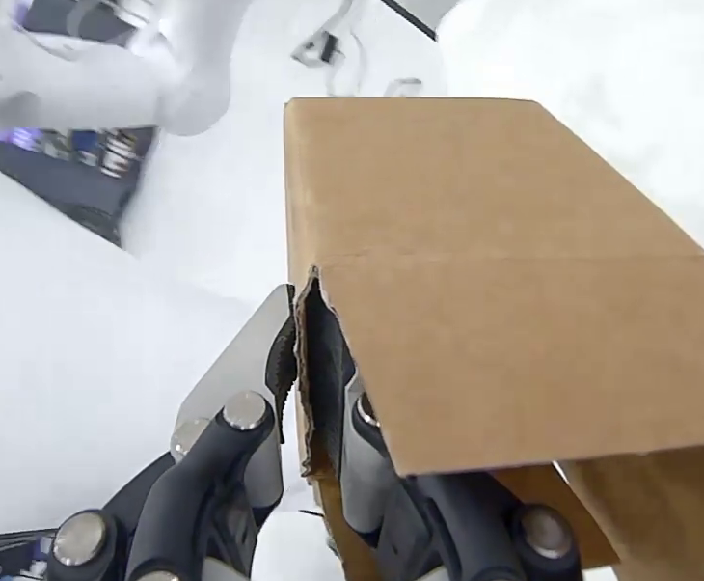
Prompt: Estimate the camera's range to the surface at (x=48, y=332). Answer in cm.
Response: 28

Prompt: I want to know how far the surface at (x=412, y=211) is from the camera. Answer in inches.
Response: 4

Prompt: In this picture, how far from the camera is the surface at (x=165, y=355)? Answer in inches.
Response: 14

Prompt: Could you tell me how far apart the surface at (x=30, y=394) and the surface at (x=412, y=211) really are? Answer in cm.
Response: 27

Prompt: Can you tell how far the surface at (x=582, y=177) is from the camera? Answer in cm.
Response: 11

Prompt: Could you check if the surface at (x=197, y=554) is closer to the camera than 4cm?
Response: Nope

